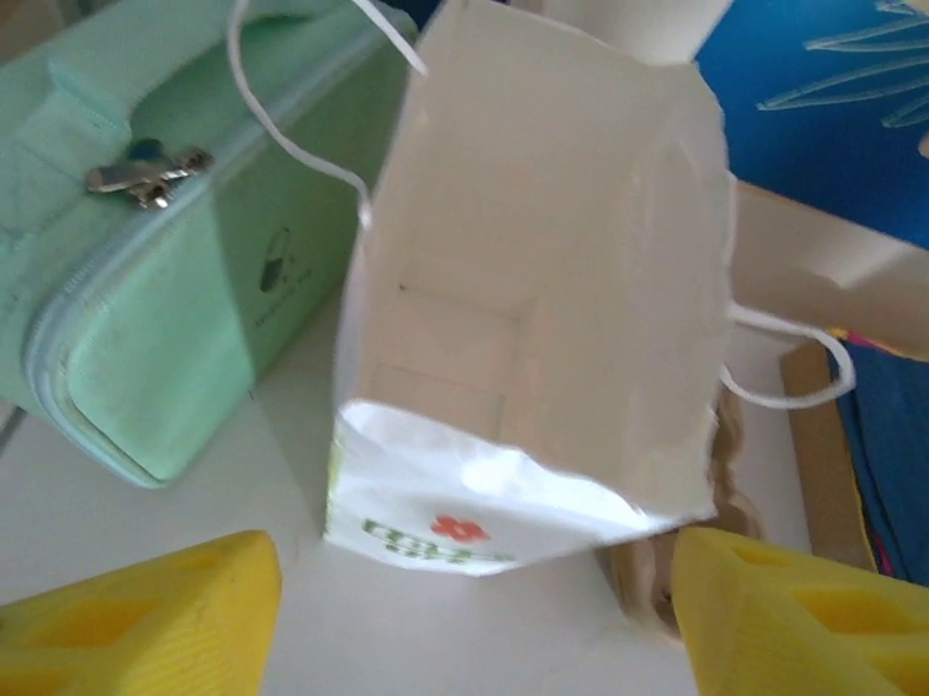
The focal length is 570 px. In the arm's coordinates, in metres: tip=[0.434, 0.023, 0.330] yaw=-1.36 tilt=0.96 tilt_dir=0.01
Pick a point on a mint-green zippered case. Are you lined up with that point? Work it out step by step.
Mint-green zippered case: at (140, 274)
Spot straight below the gripper: (340, 622)
Offset right in the image ≈ -0.094 m
Offset up in the image ≈ 0.104 m
Image right, in the arm's axes = (cos(yaw), sin(yaw)) = (cos(-1.36), sin(-1.36)) = (0.209, -0.978)
Image up, in the arm's axes = (-sin(yaw), cos(yaw)) = (0.978, 0.209)
Move = offset right × image right + offset up × image up = -0.094 × (0.209, -0.978) + 0.104 × (0.978, 0.209) = (0.082, 0.114) m
New position = tip + move = (0.434, 0.023) + (0.082, 0.114) = (0.516, 0.137) m
Distance to move = √(0.082² + 0.114²) = 0.140 m
Lined up (within 0.02 m)? 0.140 ≥ 0.02, so no
